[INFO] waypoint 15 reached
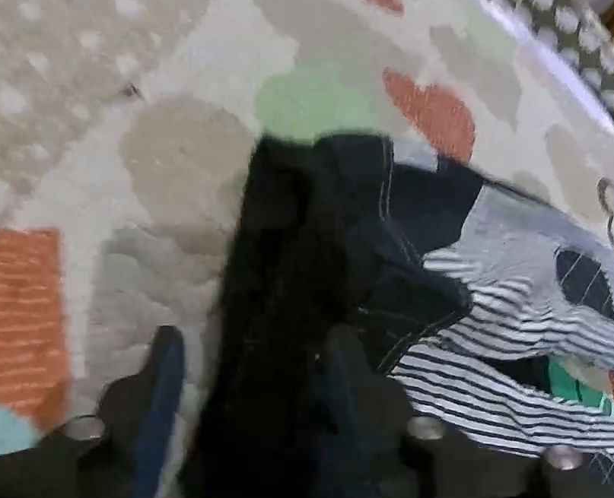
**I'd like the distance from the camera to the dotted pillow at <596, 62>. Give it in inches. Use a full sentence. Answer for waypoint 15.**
From the lens, the dotted pillow at <596, 62> is about 23.2 in away.

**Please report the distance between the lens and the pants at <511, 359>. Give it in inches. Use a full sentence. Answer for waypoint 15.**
Seen from the camera, the pants at <511, 359> lie at a depth of 9.6 in.

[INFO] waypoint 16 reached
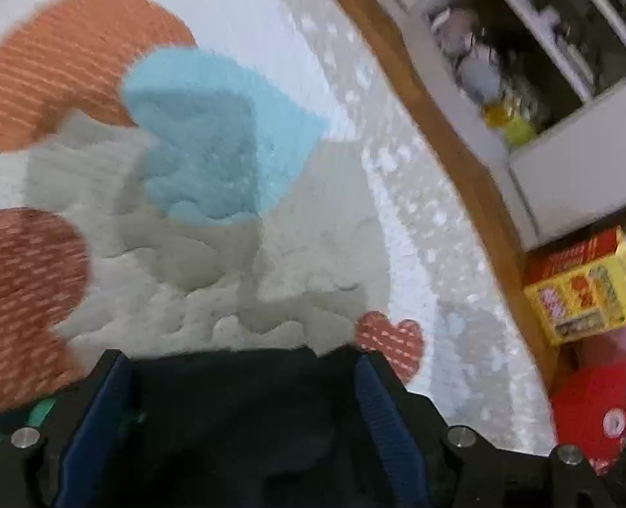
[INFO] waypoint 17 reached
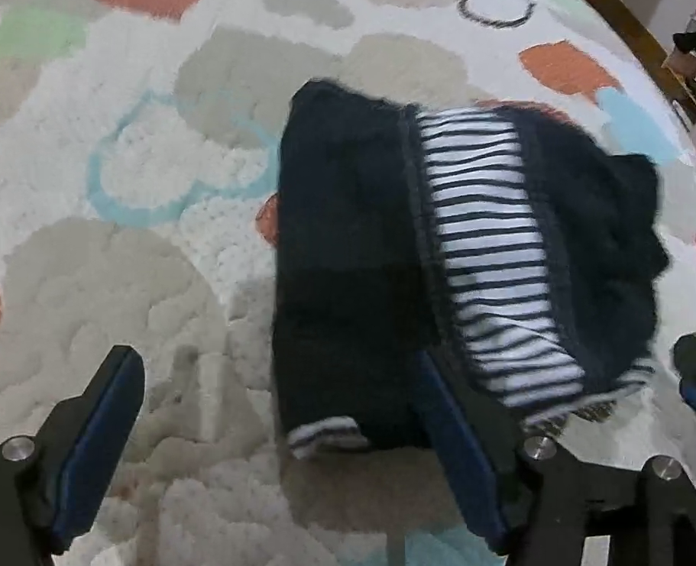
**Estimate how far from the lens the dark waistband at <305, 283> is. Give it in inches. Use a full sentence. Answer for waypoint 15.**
The depth of the dark waistband at <305, 283> is 6.7 in.

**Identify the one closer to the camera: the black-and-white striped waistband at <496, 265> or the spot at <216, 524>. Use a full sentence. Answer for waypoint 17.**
In the comparison between the black-and-white striped waistband at <496, 265> and the spot at <216, 524>, the closer to the camera is the spot at <216, 524>.

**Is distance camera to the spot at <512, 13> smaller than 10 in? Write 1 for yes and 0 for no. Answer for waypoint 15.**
0

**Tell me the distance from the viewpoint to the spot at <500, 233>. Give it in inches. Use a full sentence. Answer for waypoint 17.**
Looking through the camera, the spot at <500, 233> is about 6.3 in away.

